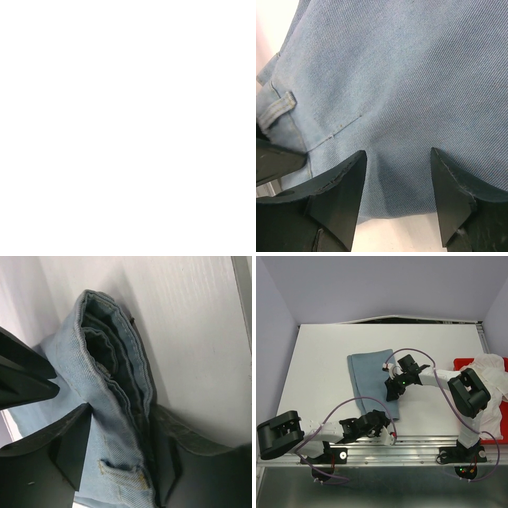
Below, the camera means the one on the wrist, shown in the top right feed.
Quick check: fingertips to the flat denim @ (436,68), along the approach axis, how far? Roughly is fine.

0.03 m

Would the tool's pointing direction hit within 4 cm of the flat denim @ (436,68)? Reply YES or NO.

NO

